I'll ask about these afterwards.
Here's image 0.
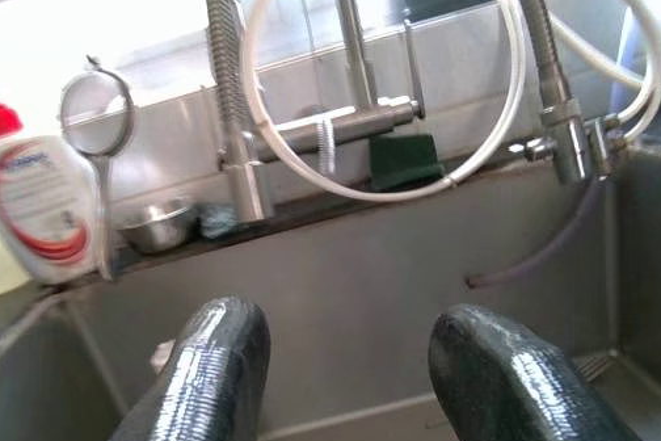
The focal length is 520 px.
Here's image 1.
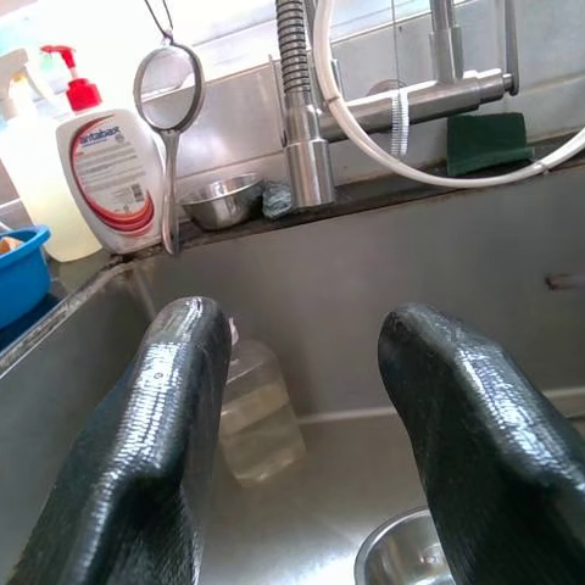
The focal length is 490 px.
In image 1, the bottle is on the left.
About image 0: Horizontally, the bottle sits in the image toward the left.
